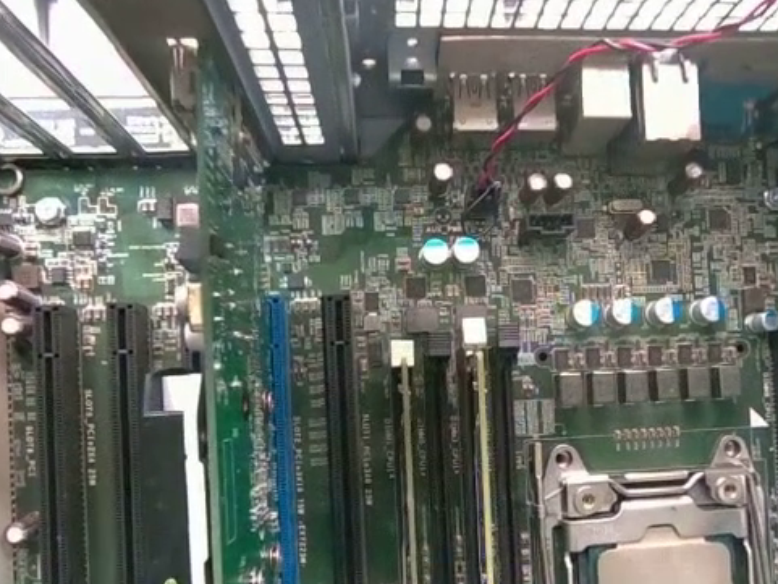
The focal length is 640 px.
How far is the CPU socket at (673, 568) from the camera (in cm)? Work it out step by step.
True size: about 7.3 cm
Edge pixels: (540, 575), (763, 564)
Size in pixels = sqrt((763 - 540)^2 + (575 - 564)^2) = 223 px
Distance = focal length * true size / size in pixels = 640 * 7.3 / 223 = 21.0 cm
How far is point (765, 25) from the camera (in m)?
0.172
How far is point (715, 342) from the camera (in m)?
0.208
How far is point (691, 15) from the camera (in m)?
0.165
